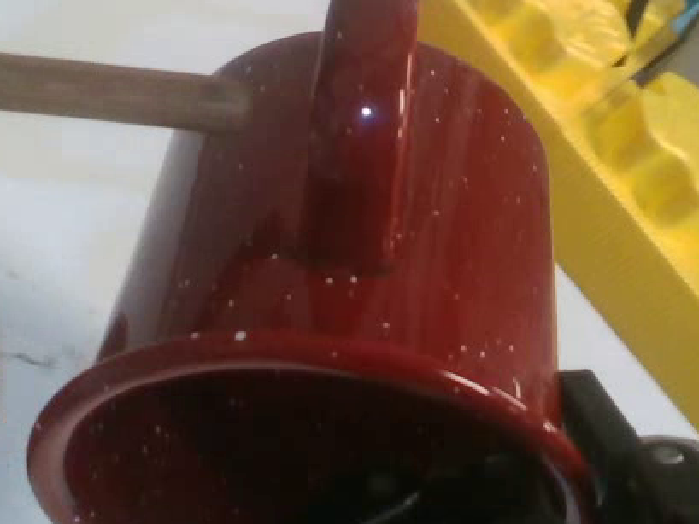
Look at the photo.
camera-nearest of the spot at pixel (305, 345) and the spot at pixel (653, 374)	the spot at pixel (305, 345)
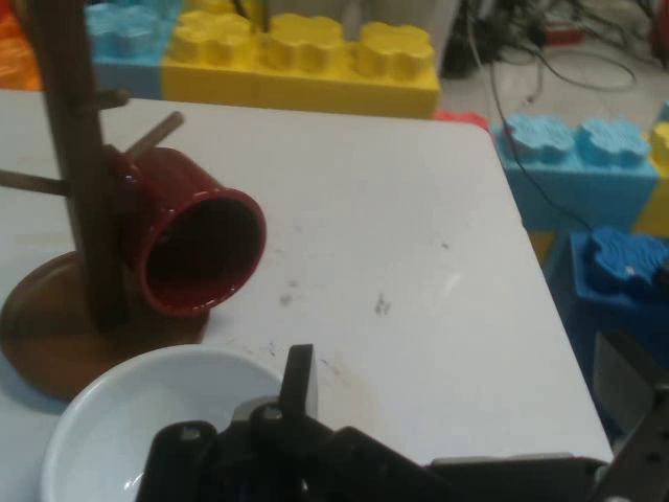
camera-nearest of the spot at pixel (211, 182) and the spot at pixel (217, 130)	the spot at pixel (211, 182)
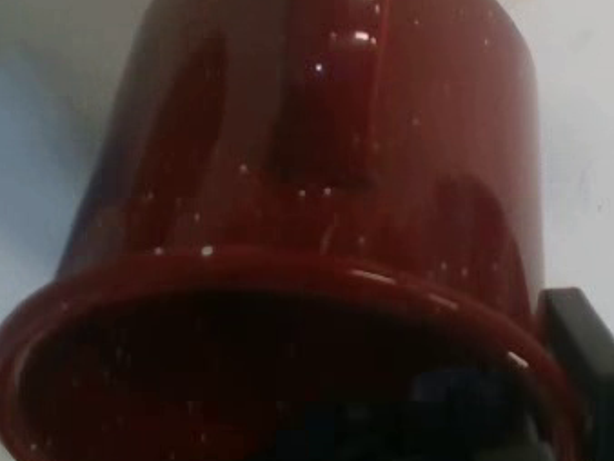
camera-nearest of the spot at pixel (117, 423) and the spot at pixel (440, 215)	the spot at pixel (440, 215)
